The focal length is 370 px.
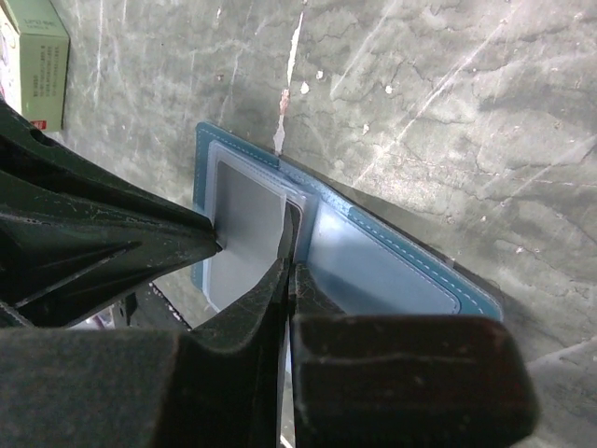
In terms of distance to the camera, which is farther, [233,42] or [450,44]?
[233,42]

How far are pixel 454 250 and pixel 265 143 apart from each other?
0.297 ft

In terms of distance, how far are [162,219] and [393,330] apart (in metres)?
0.149

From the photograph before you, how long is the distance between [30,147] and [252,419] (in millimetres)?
132

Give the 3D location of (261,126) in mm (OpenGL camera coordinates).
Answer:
(-19, 41, -159)

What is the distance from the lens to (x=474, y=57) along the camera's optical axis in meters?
0.096

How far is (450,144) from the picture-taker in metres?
0.107

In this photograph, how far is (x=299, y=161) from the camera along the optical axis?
0.492 ft

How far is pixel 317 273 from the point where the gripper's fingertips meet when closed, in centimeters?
1.0

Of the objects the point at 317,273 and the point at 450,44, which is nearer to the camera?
the point at 450,44

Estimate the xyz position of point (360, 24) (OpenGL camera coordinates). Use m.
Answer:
(0.017, 0.062, -0.116)

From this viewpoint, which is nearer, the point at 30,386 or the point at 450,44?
the point at 30,386

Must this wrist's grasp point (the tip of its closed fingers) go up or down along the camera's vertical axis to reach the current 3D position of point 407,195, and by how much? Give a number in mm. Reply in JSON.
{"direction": "up", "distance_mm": 25}

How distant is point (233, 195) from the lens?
0.179 metres

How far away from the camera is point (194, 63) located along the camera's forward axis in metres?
0.180

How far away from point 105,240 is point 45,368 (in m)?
0.117

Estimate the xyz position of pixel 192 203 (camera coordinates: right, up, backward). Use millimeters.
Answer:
(-68, 10, -219)

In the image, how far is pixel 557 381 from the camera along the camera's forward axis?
0.104m

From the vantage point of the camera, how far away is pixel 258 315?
87mm

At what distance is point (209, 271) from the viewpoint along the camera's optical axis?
0.717ft

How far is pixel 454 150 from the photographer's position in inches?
4.19

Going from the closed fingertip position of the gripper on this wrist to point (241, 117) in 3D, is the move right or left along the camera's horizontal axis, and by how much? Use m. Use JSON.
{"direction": "left", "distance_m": 0.026}

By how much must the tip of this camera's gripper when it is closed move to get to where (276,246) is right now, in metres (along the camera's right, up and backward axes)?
(-0.010, 0.006, -0.014)

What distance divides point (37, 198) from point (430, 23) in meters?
0.131

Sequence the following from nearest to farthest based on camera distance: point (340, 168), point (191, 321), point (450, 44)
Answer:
point (450, 44) < point (340, 168) < point (191, 321)

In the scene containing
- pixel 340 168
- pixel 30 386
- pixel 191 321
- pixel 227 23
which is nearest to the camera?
pixel 30 386

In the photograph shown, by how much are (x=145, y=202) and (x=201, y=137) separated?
1.90 inches
